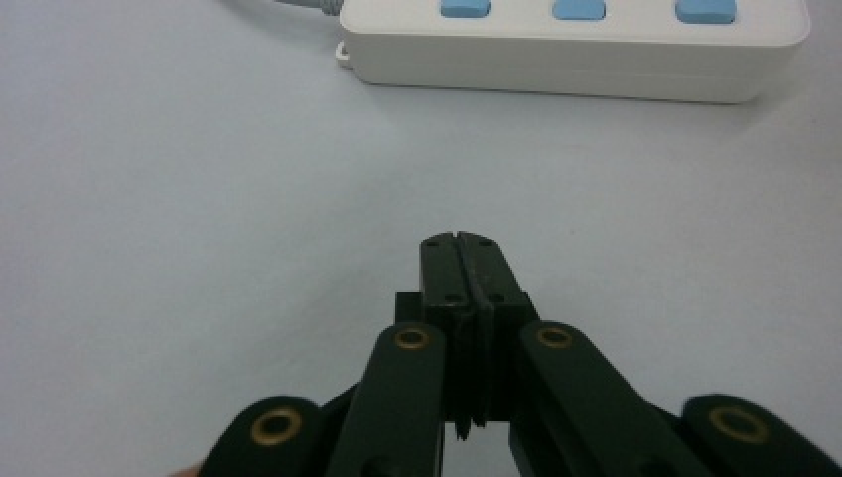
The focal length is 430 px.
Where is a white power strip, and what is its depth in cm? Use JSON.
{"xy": [680, 50], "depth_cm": 14.9}
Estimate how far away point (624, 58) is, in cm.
15.5
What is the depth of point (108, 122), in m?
0.202
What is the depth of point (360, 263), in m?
0.156
